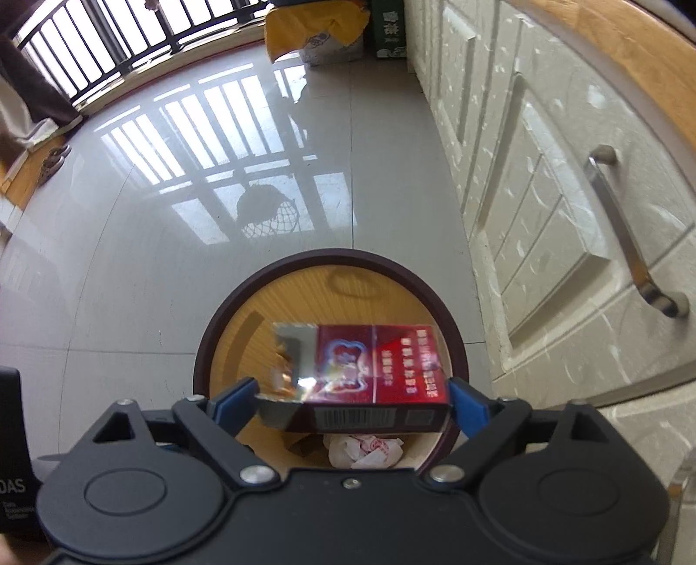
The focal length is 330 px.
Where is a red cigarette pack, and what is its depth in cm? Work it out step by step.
Position in the image: (373, 373)
Edge pixels: (284, 378), (446, 380)
Span in the image = √((446 - 284)² + (380 - 378)²) = 162 px
Real span ≈ 6.4 cm
Distance = focal length × real span / span in the image = 330 × 6.4 / 162 = 13.0 cm
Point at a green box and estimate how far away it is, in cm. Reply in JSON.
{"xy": [389, 31], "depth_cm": 80.4}
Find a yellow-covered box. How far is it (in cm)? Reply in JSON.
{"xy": [317, 31], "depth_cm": 75.2}
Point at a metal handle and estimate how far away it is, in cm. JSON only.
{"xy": [627, 234], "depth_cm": 10.7}
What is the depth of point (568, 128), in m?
0.169
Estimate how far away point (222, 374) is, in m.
0.301
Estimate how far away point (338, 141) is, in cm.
75.8
